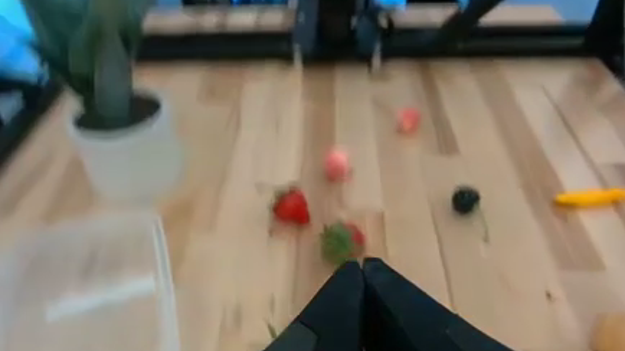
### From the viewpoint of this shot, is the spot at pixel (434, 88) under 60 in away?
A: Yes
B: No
A

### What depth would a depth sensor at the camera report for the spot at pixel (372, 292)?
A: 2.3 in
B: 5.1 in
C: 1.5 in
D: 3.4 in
D

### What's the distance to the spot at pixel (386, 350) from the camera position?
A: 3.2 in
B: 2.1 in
A

